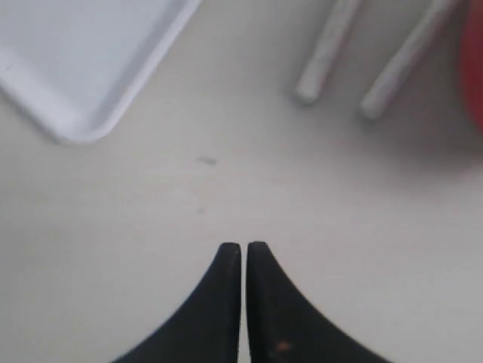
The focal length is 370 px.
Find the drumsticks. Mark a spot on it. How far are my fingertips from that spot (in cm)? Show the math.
Where the fingertips would meet: pixel (245, 272), depth ≈ 12.0 cm
Drumsticks: pixel (328, 45), depth ≈ 22.2 cm
Ahead = object depth - fingertip depth = 22.2 - 12.0 = 10.2 cm
Right of the fingertips ≈ 5.1 cm
Down from the fingertips ≈ -10.6 cm
Total distance = √(ahead² + right² + down²) = √(10.2² + 5.1² + (-10.6)²) = 15.6 cm
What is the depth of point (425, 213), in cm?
22.6
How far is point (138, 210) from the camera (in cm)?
25.8
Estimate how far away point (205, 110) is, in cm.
24.2
